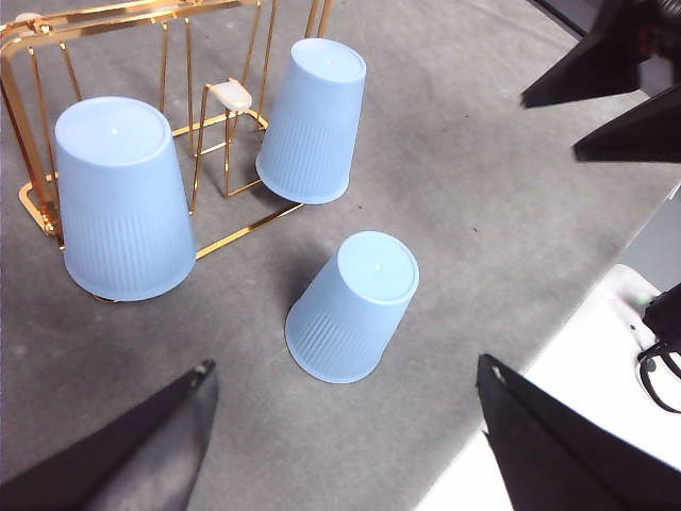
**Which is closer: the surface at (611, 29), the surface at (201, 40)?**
surface at (611, 29)

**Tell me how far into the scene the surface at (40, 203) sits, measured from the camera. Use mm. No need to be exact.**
335

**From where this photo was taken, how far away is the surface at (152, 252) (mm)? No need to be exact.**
297

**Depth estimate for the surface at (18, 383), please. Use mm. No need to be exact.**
312

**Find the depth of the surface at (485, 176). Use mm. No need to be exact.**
571

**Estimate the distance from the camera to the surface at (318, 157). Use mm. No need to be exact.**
375

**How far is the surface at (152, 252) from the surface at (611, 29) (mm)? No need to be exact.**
273

